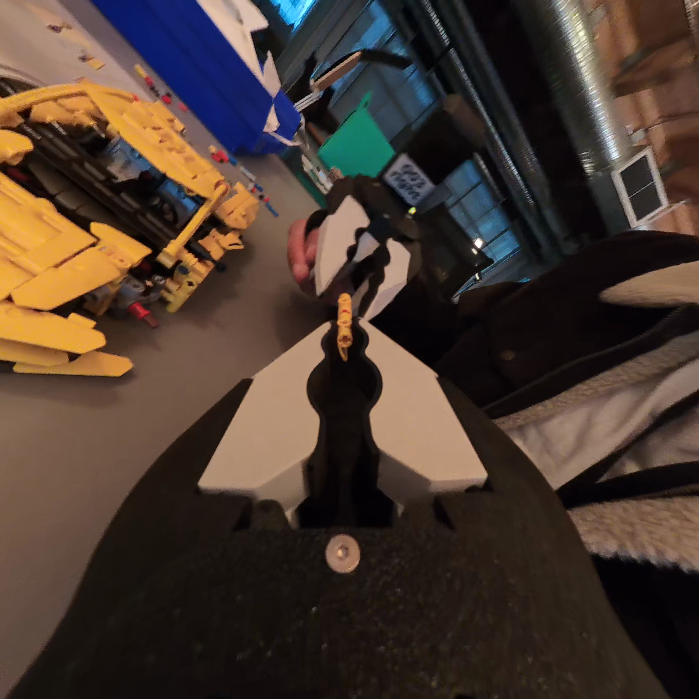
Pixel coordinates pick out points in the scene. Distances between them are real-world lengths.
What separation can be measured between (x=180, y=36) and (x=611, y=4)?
463.9 cm

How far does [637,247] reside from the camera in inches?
12.47

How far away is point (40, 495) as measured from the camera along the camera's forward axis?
4.12 inches

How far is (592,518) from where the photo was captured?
0.215 m

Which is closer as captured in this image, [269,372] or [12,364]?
[269,372]

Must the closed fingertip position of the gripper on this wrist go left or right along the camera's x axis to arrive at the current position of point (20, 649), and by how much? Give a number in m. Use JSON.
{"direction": "left", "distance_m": 0.095}

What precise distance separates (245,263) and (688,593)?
1.339 feet

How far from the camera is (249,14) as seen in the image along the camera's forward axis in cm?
49.7

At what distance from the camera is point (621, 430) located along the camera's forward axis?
25.9 cm

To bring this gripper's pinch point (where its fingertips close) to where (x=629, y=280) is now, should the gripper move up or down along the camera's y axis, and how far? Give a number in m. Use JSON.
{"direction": "up", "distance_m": 0.056}

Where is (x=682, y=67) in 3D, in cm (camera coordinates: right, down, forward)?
(264.4, -223.9, 232.9)

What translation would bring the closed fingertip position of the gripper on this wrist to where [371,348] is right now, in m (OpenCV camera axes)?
(0.008, 0.014, -0.041)

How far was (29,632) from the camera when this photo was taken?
0.287 ft

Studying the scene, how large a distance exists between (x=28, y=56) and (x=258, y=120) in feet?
0.838

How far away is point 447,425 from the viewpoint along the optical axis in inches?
3.10

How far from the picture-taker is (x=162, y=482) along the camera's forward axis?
6.4 centimetres

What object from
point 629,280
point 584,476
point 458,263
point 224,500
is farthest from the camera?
point 458,263

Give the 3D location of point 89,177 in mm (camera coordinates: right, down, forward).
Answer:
(-131, -86, 147)

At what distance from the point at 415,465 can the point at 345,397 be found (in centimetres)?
19.5

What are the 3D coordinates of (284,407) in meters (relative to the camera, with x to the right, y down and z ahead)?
(-0.019, 0.017, 0.084)

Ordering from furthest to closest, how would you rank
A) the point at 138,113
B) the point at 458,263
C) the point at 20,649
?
1. the point at 458,263
2. the point at 138,113
3. the point at 20,649

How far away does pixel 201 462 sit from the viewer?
0.069 metres

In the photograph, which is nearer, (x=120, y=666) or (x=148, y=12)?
(x=120, y=666)

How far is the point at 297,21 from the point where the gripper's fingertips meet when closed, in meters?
7.255

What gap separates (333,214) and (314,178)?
796mm

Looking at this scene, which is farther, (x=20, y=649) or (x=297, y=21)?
(x=297, y=21)

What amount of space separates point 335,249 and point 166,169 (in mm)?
102
